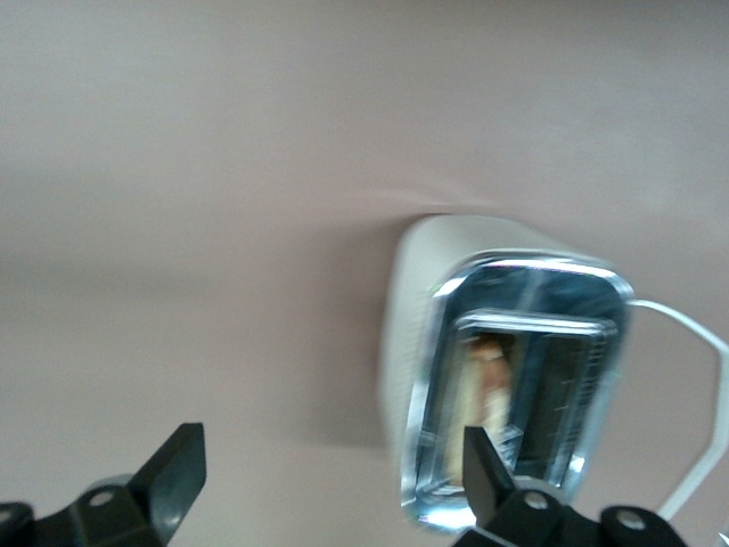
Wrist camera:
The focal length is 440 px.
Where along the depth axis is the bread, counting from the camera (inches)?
13.1
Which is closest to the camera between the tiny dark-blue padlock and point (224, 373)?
Tiny dark-blue padlock not visible
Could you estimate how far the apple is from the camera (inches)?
Not in the image
